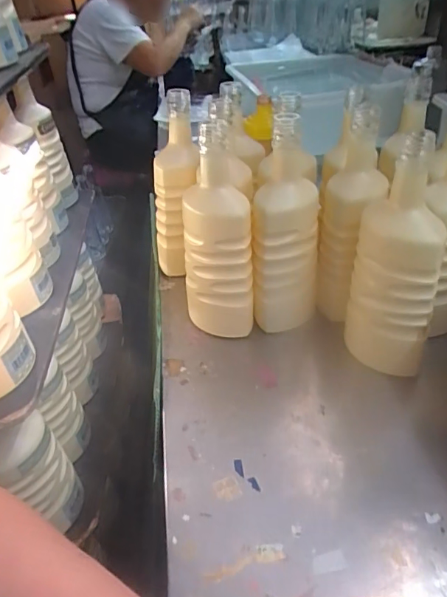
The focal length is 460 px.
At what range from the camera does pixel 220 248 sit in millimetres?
518

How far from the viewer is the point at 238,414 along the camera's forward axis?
0.495 m

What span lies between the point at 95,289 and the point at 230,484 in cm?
65.2

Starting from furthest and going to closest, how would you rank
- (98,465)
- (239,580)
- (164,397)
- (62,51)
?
(62,51)
(98,465)
(164,397)
(239,580)

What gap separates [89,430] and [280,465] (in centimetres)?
45.5

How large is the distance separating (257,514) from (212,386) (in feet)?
0.528

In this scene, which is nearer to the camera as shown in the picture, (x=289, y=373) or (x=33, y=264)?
(x=289, y=373)

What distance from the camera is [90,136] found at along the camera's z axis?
1.450 metres

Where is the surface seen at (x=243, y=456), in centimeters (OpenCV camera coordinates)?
(2.0, 15.3, 45.0)

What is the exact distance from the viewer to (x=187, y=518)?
0.401 meters

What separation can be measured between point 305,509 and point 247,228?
281 mm

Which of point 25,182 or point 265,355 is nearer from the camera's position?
point 265,355

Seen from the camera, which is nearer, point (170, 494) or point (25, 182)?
point (170, 494)

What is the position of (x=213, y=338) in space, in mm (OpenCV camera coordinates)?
(-13, 51, 599)

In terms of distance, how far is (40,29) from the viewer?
158.9cm

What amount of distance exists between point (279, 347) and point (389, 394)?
141 mm

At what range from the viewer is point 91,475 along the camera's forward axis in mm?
739

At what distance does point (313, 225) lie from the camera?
0.536 meters

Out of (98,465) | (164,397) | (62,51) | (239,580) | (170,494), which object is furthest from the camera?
(62,51)

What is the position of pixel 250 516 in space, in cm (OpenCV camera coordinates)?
(2.3, 18.8, 40.2)

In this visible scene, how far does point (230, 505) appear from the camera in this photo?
0.412m

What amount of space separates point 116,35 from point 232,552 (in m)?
1.032

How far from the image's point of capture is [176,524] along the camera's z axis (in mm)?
397
